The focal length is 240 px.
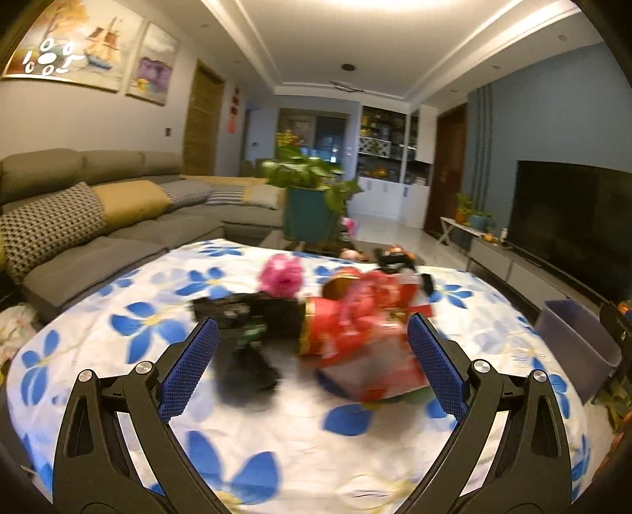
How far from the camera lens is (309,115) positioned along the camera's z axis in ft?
15.035

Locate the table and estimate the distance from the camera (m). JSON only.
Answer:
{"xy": [276, 446], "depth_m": 0.139}

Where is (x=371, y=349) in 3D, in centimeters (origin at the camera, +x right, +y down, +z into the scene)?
(4.4, 7.4, 17.1)

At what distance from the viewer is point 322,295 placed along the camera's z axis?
0.315 meters

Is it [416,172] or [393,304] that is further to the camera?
[416,172]

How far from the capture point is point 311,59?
2.919 metres

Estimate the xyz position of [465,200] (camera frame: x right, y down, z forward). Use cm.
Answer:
(191.6, -66.1, 255.7)

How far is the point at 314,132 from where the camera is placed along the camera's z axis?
4.706m

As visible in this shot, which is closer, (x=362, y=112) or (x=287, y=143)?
(x=287, y=143)

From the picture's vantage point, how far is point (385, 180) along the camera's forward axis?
15.690ft

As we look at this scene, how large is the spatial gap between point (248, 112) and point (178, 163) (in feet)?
10.307

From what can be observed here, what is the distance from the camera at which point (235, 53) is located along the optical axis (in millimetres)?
2380

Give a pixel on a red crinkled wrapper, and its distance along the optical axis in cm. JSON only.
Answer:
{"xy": [355, 316], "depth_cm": 17.7}

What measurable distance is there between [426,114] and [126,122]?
470.6 cm

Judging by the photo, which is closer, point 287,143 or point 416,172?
point 287,143

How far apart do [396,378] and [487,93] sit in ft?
12.027

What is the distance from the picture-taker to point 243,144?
4719 millimetres

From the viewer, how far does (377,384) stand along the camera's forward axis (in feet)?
0.593

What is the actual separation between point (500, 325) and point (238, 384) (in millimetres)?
362
